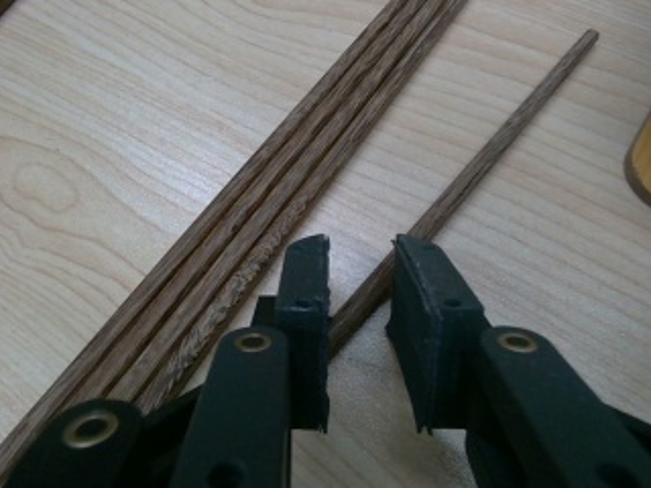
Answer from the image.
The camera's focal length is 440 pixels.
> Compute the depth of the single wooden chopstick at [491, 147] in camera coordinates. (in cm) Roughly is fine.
about 13 centimeters
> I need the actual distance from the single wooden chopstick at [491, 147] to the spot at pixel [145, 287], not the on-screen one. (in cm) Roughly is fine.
about 10 centimeters
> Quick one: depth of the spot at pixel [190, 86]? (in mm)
about 144 millimeters
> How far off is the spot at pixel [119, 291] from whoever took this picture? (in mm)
about 119 millimeters
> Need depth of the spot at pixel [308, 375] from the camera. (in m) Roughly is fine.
about 0.07 meters
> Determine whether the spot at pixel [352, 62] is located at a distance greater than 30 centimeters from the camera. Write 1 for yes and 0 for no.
0
